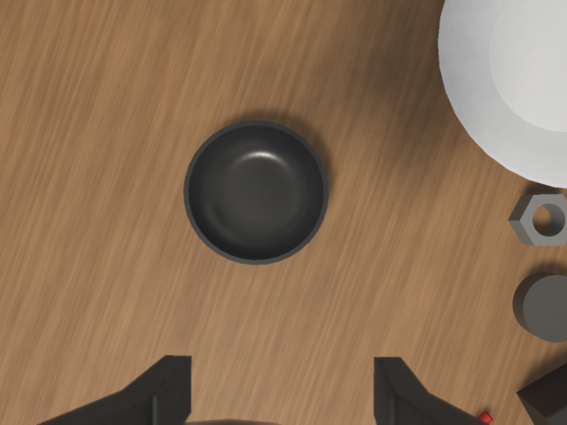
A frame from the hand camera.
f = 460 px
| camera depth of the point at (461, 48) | 0.280 m. |
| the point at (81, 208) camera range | 0.306 m. |
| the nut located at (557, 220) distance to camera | 0.284 m. |
